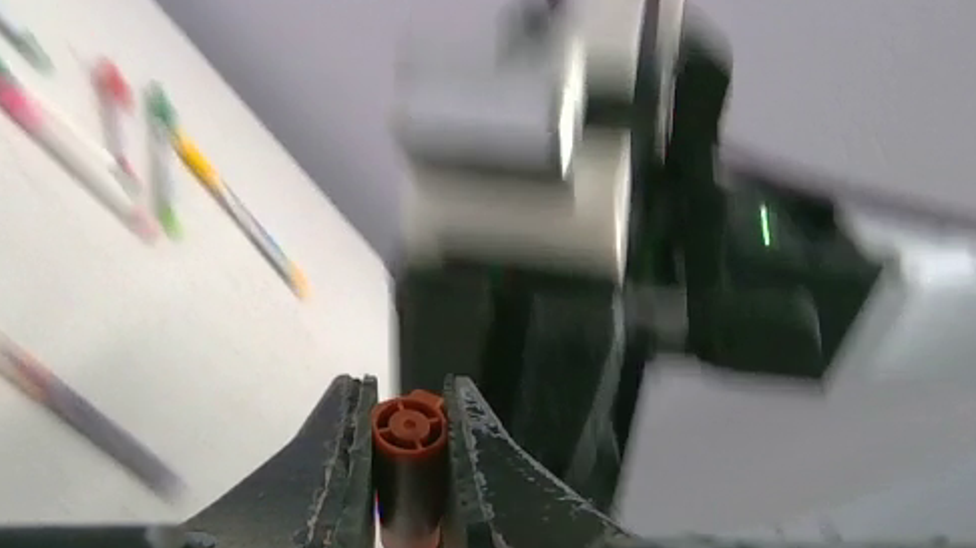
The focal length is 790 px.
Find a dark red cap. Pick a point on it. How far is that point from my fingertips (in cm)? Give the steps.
Where the fingertips would meet: pixel (413, 396), depth ~ 14.9 cm
Dark red cap: pixel (408, 450), depth ~ 11.6 cm
Ahead = object depth - fingertip depth = 11.6 - 14.9 = -3.3 cm
Right of the fingertips ~ -0.1 cm
Down from the fingertips ~ 0.4 cm
Total distance = sqrt(ahead**2 + right**2 + down**2) = sqrt((-3.3)**2 + (-0.1)**2 + 0.4**2) = 3.3 cm
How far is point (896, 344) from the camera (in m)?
0.287
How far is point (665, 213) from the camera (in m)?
0.269
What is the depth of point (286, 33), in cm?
72.4
